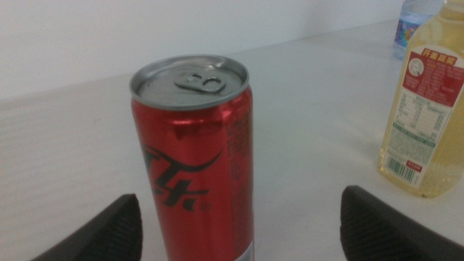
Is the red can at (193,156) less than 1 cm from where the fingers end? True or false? False
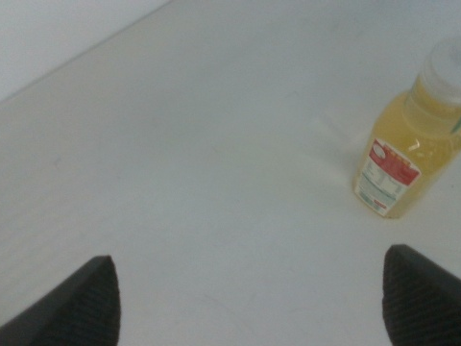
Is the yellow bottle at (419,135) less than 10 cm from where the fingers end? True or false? False
